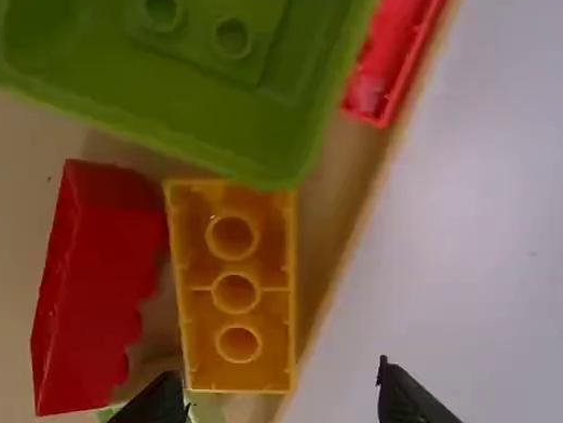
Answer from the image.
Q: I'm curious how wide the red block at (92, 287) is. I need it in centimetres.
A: 2.7
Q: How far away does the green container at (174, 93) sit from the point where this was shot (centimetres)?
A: 8.6
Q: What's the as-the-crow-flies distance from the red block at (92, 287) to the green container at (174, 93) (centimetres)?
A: 5.5
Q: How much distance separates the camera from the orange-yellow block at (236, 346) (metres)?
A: 0.122
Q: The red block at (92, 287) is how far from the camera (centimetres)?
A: 10.9
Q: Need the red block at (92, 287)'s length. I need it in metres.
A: 0.070
